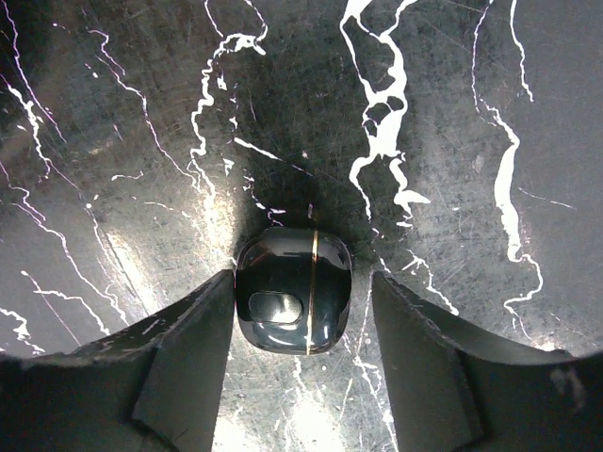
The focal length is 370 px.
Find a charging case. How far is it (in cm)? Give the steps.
Location: (293, 292)
Edge pixels: (291, 353), (295, 228)
Span in pixels = sqrt((295 - 291)**2 + (353 - 228)**2) = 125 px
Real span ~ 4.9 cm
Distance = focal length * real span / span in pixels = 370 * 4.9 / 125 = 14.5 cm
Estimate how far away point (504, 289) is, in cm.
15.7
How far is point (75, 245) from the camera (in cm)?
15.6
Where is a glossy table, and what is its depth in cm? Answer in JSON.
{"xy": [452, 113], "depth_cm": 13.2}
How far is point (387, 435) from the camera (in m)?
0.190
